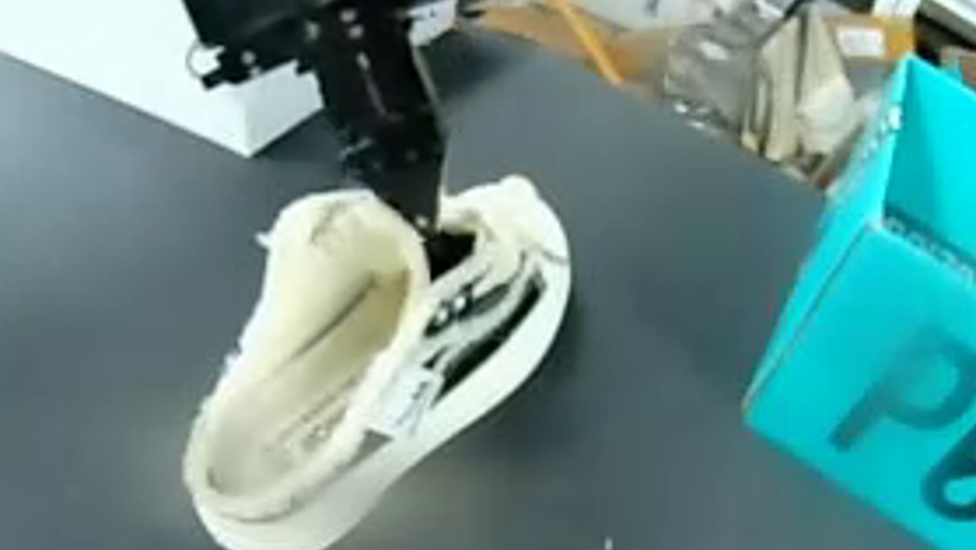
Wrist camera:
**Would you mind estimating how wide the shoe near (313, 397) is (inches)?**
5.0

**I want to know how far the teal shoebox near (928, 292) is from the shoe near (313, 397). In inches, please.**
11.6

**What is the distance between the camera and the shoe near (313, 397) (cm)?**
35.0

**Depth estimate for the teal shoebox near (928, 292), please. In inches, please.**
11.2

